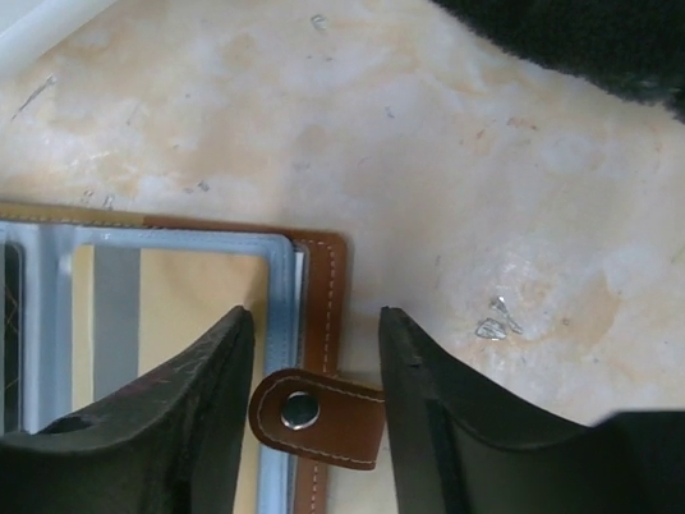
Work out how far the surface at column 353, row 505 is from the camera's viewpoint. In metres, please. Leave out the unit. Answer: 0.165
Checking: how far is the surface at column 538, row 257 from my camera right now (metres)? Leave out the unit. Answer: 0.152
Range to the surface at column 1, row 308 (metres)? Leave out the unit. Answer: 0.162
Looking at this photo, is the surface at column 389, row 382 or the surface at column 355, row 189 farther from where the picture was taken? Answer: surface at column 355, row 189
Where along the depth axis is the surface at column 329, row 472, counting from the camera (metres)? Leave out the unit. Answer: 0.164
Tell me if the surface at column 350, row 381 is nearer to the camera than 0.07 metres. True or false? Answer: False
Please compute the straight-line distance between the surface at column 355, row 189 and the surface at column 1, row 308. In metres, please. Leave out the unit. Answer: 0.110
